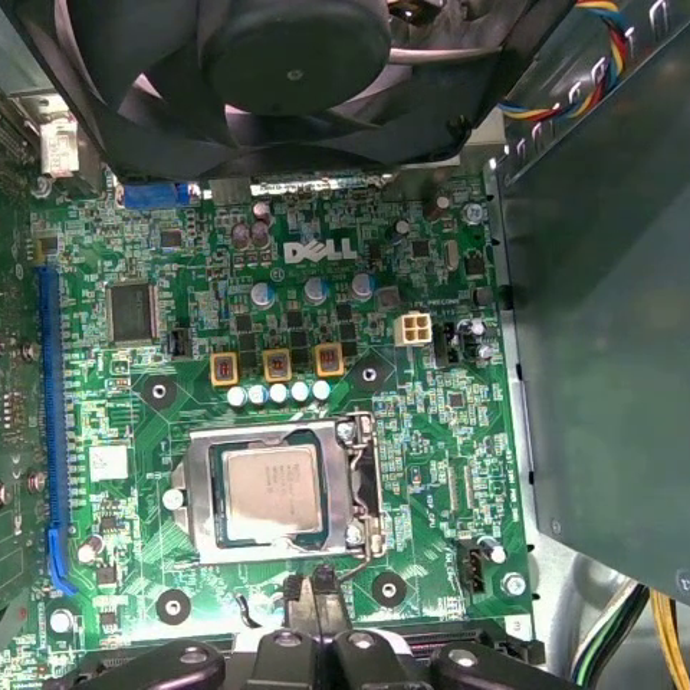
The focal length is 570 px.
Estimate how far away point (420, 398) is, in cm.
20.2
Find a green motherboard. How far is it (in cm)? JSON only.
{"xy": [406, 416], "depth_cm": 20.2}
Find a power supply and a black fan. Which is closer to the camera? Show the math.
Power supply: pixel (623, 288), depth ≈ 14.9 cm
Black fan: pixel (263, 58), depth ≈ 10.7 cm
Compare the depths: 10.7 < 14.9
Closer: black fan
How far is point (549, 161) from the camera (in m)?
0.180
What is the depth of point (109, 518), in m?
0.198
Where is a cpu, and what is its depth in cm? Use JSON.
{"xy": [266, 493], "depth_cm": 19.4}
